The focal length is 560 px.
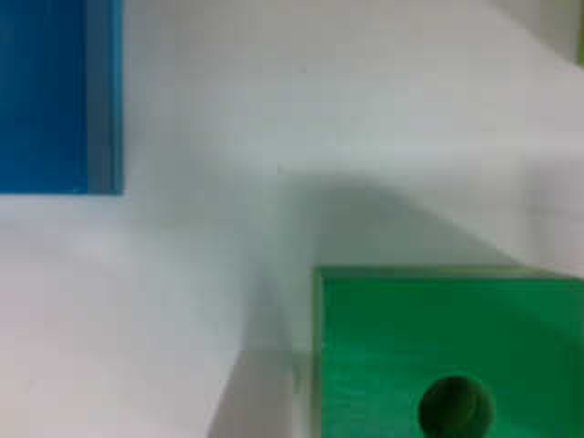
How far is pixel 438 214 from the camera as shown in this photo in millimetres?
154

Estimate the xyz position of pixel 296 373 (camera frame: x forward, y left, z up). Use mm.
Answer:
(154, -1, -43)

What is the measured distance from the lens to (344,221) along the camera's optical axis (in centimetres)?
15.3

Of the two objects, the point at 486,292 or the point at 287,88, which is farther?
the point at 287,88

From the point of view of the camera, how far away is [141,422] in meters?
0.15

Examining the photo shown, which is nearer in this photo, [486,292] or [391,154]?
[486,292]

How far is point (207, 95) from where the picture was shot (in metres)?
0.15

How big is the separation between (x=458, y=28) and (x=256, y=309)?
0.09 m

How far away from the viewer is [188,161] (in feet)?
0.49

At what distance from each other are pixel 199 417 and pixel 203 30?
4.11 inches

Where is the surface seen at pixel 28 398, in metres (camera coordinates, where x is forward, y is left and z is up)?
(0.152, 0.071, -0.049)

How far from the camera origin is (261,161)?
152 millimetres

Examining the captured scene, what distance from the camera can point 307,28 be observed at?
151 mm

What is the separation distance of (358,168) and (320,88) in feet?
0.08

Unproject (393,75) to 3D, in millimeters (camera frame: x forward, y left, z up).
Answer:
(152, -27, 39)

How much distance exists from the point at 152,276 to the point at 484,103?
10.2 cm

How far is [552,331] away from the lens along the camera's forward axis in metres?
0.12

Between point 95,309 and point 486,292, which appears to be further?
point 95,309

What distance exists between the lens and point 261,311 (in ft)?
0.50

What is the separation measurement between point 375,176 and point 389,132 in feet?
0.04

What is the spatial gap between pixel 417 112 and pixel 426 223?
31 millimetres
